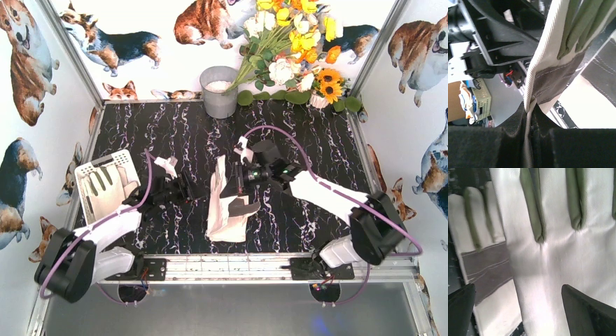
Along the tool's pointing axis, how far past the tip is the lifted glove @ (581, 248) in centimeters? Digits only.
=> 3.0
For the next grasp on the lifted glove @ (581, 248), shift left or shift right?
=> right
